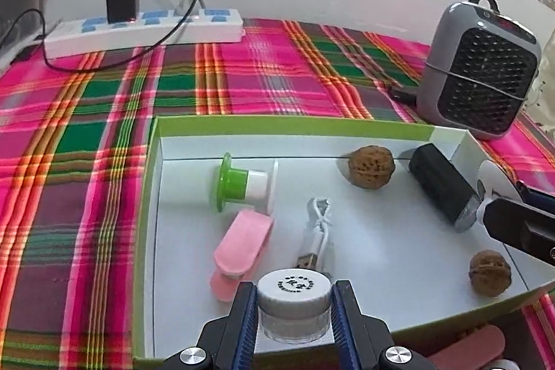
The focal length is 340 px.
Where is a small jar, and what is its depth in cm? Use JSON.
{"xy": [295, 303], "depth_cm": 10.7}
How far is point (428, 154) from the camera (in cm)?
22.6
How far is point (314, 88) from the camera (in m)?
0.317
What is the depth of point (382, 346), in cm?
8.2
